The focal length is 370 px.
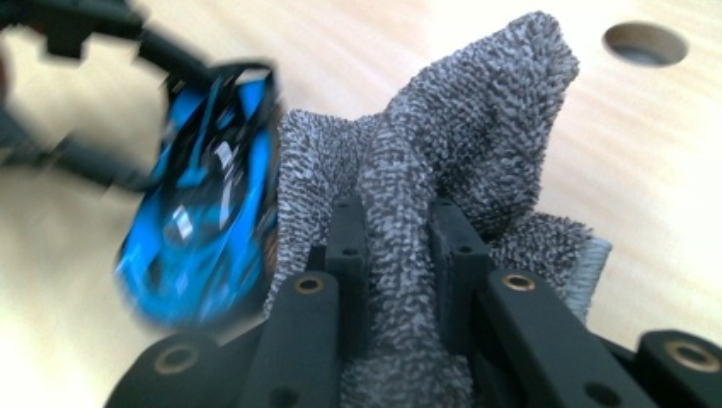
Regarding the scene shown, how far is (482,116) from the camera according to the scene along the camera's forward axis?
0.311ft

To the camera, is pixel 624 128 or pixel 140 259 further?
pixel 624 128

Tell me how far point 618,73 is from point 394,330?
0.25 metres

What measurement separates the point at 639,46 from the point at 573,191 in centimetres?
14.3

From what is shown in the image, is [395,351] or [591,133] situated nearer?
[395,351]

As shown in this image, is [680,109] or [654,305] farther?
[680,109]

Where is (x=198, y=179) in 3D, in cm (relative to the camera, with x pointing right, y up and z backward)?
(-7.9, 1.2, -18.0)

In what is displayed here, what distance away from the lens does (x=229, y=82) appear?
0.696 feet

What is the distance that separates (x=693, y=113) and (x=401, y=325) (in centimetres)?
23.9

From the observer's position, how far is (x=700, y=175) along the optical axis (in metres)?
0.19

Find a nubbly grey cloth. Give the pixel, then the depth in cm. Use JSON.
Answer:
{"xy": [460, 160], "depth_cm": 9.9}

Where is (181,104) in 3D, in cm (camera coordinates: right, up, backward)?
(-10.2, 5.6, -20.9)

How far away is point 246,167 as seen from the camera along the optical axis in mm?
183

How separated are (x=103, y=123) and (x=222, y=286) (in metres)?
0.17

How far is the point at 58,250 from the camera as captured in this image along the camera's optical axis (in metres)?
0.20

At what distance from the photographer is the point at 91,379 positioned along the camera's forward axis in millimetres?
158

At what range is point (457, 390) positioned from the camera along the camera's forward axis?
0.07m

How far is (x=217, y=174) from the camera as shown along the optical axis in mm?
181
